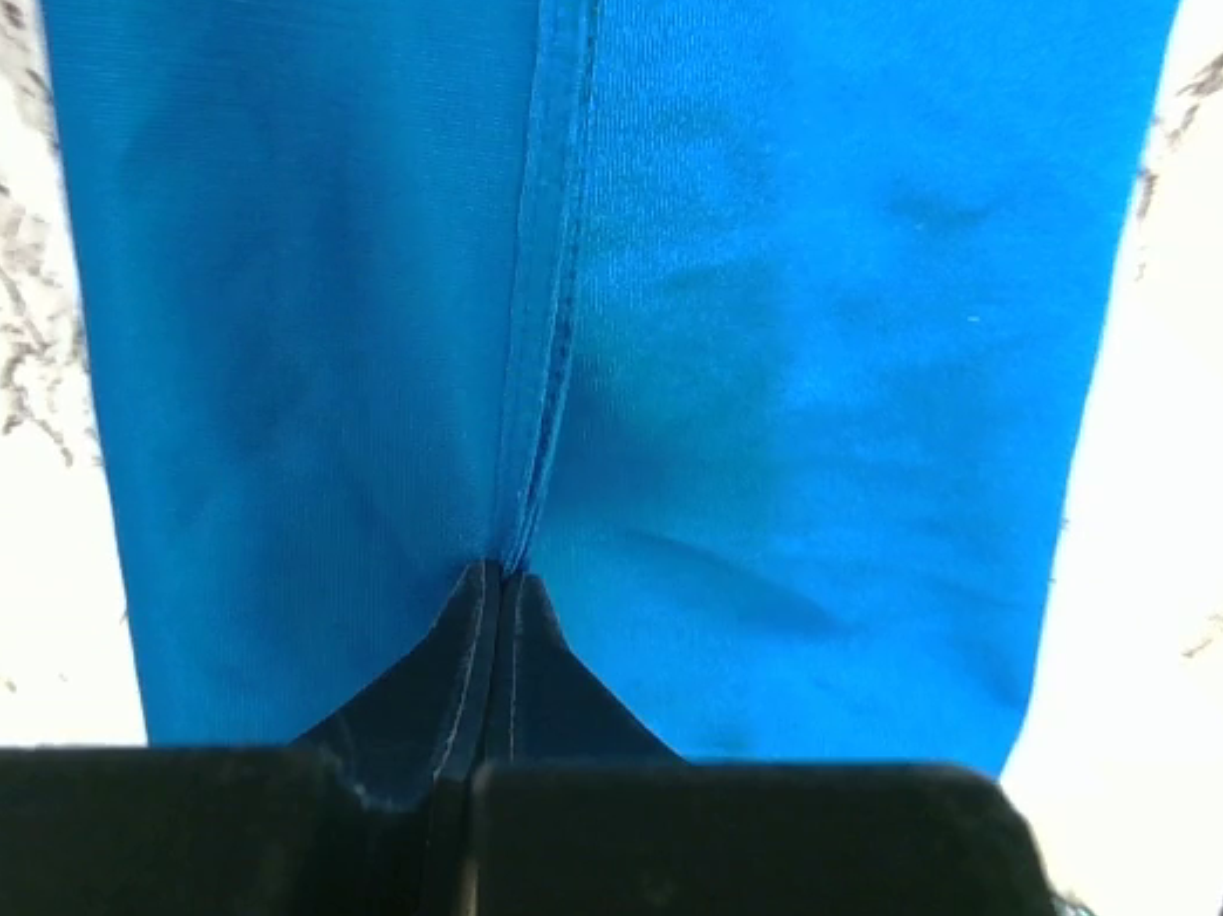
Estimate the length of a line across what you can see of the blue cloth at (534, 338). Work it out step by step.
Real span ≈ 17.0 cm
Opposite edges: (90, 338), (1097, 338)
Span in pixels = 1097 − 90 = 1007 px
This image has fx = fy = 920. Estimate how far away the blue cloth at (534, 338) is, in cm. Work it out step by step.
Depth = focal length × real span ÷ span in pixels = 920 × 17.0 ÷ 1007 = 15.5 cm
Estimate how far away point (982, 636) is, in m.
0.18
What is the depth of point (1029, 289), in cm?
15.4
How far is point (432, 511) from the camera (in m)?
0.16
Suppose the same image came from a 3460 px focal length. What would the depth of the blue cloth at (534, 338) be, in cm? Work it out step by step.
Depth = focal length × real span ÷ span in pixels = 3460 × 17.0 ÷ 1007 = 58.4 cm
